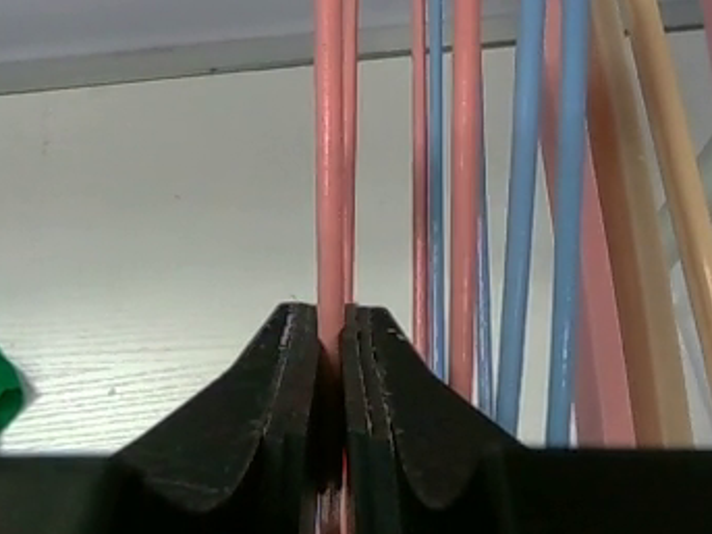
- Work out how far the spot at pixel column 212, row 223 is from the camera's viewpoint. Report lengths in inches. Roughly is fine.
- 21 in.
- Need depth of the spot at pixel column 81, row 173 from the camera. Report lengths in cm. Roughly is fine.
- 55 cm.
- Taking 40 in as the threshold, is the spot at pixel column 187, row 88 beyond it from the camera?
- No.
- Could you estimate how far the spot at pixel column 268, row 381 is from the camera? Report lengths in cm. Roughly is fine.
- 10 cm.
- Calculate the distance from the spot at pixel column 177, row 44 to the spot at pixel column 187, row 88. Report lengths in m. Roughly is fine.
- 0.04 m.
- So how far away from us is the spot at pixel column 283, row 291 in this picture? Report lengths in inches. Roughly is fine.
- 20 in.
